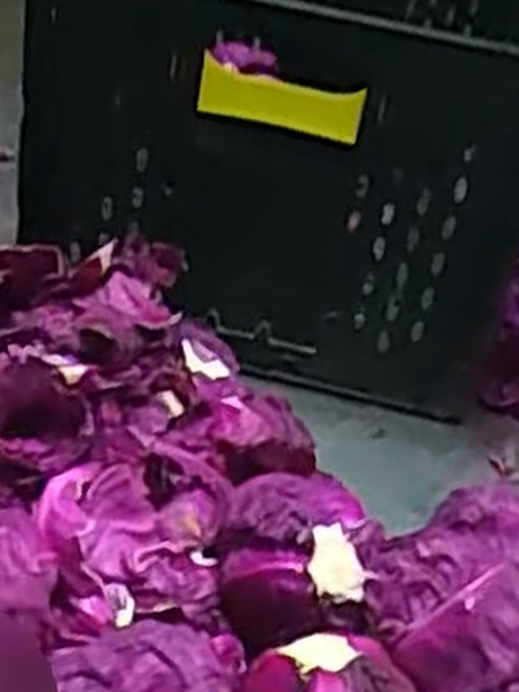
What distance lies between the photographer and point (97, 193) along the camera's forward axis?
37.46 inches

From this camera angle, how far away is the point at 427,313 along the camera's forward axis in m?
0.92

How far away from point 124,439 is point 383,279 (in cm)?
28.9

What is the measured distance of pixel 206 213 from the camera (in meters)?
0.90

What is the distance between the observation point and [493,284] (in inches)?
37.55

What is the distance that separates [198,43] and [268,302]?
0.21 m

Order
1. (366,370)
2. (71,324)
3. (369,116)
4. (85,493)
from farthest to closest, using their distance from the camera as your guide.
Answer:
(366,370) > (369,116) > (71,324) > (85,493)

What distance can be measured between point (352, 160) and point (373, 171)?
0.02m

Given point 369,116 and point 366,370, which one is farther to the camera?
point 366,370

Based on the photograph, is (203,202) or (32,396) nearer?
(32,396)

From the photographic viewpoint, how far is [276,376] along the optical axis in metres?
0.95

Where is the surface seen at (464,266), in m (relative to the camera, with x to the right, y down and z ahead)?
(0.152, -0.057, 0.913)

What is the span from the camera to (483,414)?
0.96m

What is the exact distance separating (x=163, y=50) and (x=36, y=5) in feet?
0.37

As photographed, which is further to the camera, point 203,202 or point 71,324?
point 203,202

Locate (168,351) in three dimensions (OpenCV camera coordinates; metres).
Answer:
(-0.063, 0.004, 0.827)

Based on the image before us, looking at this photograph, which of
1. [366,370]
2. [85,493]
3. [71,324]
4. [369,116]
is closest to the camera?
[85,493]

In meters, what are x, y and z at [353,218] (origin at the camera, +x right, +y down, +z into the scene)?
(0.068, -0.092, 0.895)

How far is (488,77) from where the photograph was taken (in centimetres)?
81.6

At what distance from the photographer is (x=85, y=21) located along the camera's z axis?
0.85 metres

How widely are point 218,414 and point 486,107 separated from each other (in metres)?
0.27

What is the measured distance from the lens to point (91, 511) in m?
0.68

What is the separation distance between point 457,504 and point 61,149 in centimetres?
43.5
